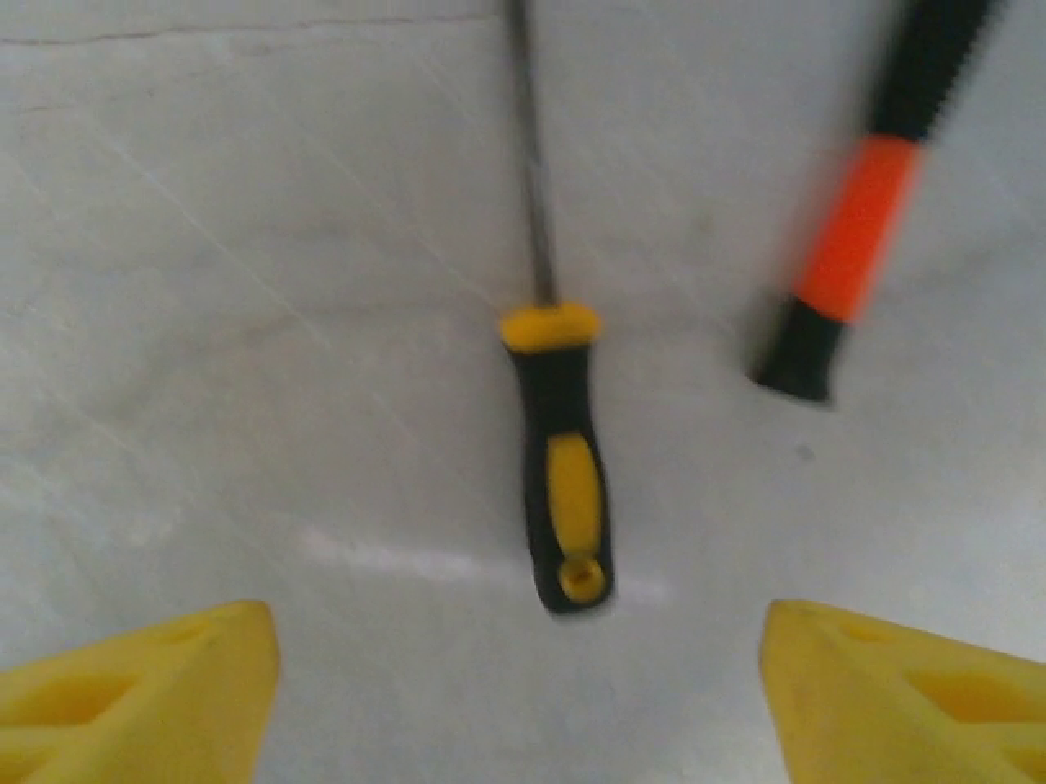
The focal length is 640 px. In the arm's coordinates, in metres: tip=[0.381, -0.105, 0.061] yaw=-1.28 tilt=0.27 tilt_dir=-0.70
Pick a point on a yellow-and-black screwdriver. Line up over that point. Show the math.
Yellow-and-black screwdriver: at (549, 335)
Going straight down, the gripper lands at: (473, 511)
Error right in the picture ≈ 0.012 m
Error up in the picture ≈ 0.038 m
Picture right, in the arm's axes = (cos(yaw), sin(yaw)) = (cos(-1.28), sin(-1.28)) = (0.287, -0.958)
Picture up, in the arm's axes = (-sin(yaw), cos(yaw)) = (0.958, 0.287)
Move = error right × picture right + error up × picture up = 0.012 × (0.287, -0.958) + 0.038 × (0.958, 0.287) = (0.040, -0.001) m
Goal = tip + move = (0.381, -0.105) + (0.040, -0.001) = (0.421, -0.106) m
Distance to move = √(0.040² + (-0.001)²) = 0.040 m
Lined up before the move (within 0.02 m)? 0.040 ≥ 0.02, so no
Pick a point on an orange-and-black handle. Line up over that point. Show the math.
Orange-and-black handle: at (942, 28)
Going straight down, the gripper lands at: (473, 511)
Error right in the picture ≈ 0.078 m
Error up in the picture ≈ 0.087 m
Picture right, in the arm's axes = (cos(yaw), sin(yaw)) = (cos(-1.28), sin(-1.28)) = (0.287, -0.958)
Picture up, in the arm's axes = (-sin(yaw), cos(yaw)) = (0.958, 0.287)
Move = error right × picture right + error up × picture up = 0.078 × (0.287, -0.958) + 0.087 × (0.958, 0.287) = (0.106, -0.050) m
Goal = tip + move = (0.381, -0.105) + (0.106, -0.050) = (0.487, -0.155) m
Distance to move = √(0.106² + (-0.050)²) = 0.117 m
Lined up before the move (within 0.02 m)? 0.117 ≥ 0.02, so no
